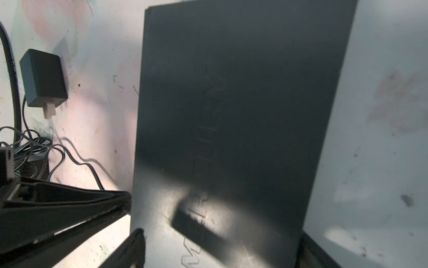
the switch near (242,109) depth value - 8.0 centimetres.
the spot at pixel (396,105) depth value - 7.4 centimetres.
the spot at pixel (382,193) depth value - 7.7 centimetres.
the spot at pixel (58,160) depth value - 22.2 centimetres.
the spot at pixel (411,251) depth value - 7.4 centimetres.
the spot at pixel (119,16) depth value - 15.0 centimetres.
